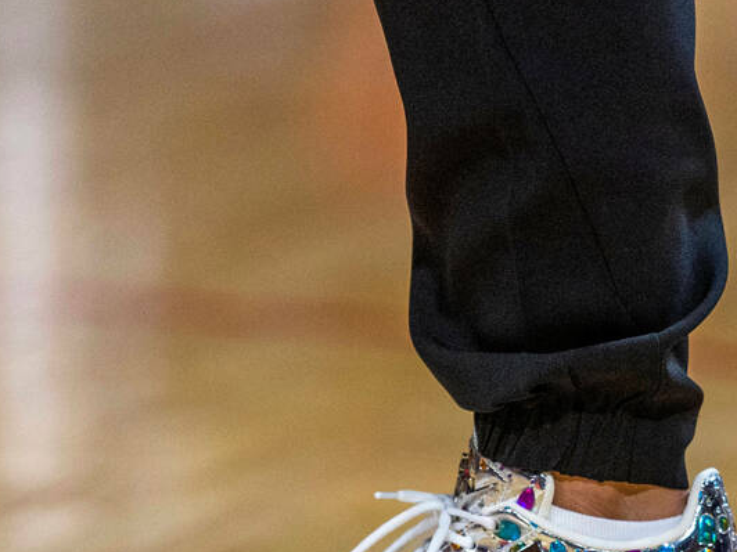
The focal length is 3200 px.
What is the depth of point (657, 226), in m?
1.465
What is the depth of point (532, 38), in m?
1.440
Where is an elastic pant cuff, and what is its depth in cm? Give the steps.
Pixel: (590, 443)
Edges: (477, 435), (683, 451)
Size in the image = √((683 - 477)² + (451 - 435)²) = 207 px
True size ≈ 9.7 cm
Depth = focal length × true size / size in the image = 3200 × 9.7 / 207 = 150.0 cm
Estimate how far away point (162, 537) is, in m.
1.935
